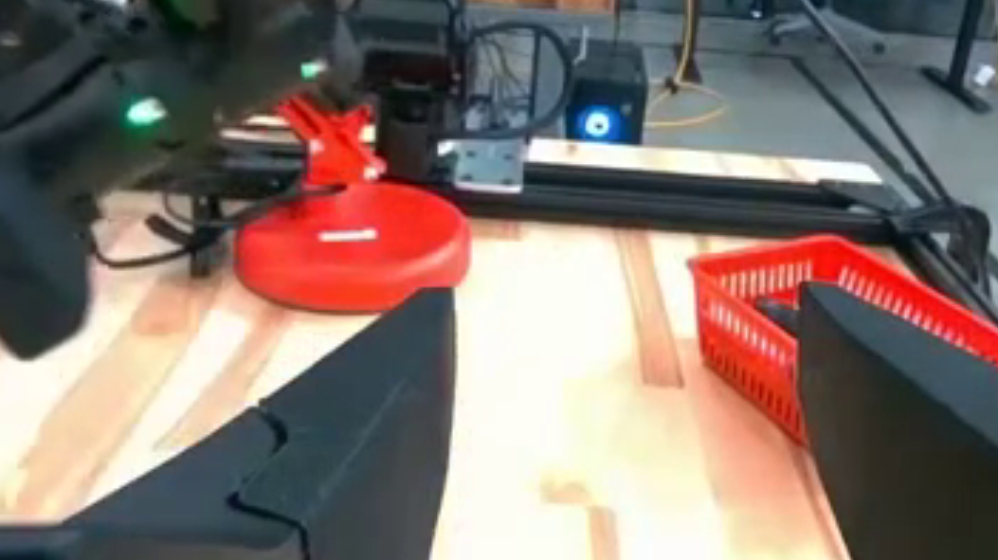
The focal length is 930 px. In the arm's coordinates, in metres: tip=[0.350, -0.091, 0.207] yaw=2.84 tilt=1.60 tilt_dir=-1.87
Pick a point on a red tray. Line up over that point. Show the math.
Red tray: at (749, 351)
Where the gripper would land: below the picture
Error right in the picture ≈ 0.101 m
Error up in the picture ≈ 0.319 m
Picture right, in the arm's axes = (cos(yaw), sin(yaw)) = (cos(2.84), sin(2.84)) = (-0.955, 0.297)
Picture up, in the arm's axes = (-sin(yaw), cos(yaw)) = (-0.297, -0.955)
Move = error right × picture right + error up × picture up = 0.101 × (-0.955, 0.297) + 0.319 × (-0.297, -0.955) = (-0.191, -0.275) m
Goal = tip + move = (0.350, -0.091) + (-0.191, -0.275) = (0.159, -0.366) m
Length of the move = √((-0.191)² + (-0.275)²) = 0.335 m
Lined up before the move (within 0.02 m)? 0.335 ≥ 0.02, so no
